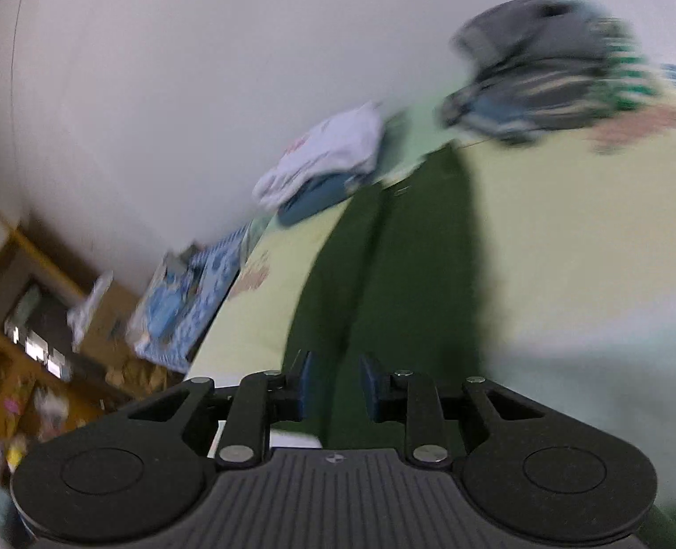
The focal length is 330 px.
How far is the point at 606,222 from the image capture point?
0.589ft

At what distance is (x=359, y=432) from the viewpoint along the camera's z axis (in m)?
0.177

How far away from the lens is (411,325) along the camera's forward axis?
0.735ft

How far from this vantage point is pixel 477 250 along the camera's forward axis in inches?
10.11

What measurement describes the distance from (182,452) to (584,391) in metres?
0.186

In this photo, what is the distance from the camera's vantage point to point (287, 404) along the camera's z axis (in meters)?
0.086

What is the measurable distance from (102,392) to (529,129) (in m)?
3.571

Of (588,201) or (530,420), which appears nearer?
(530,420)

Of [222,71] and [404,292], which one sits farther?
[222,71]

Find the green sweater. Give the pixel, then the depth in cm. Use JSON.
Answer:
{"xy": [395, 273], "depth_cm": 27.7}

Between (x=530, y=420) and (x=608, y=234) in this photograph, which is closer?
(x=530, y=420)

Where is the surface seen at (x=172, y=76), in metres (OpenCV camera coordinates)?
(-0.408, -0.489, 0.629)

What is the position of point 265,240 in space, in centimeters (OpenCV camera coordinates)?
(-14.1, -6.6, 62.6)

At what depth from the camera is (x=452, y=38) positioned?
44.4cm

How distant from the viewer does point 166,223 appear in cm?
110.6

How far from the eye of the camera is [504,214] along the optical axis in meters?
0.260

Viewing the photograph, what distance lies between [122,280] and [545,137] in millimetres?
2074

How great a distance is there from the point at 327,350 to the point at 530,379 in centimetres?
16.3
